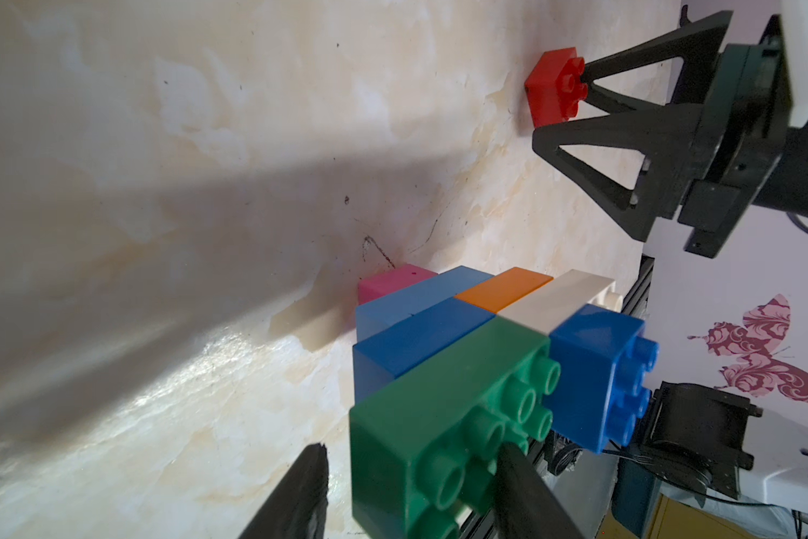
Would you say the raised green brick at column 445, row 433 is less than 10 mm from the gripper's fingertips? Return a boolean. False
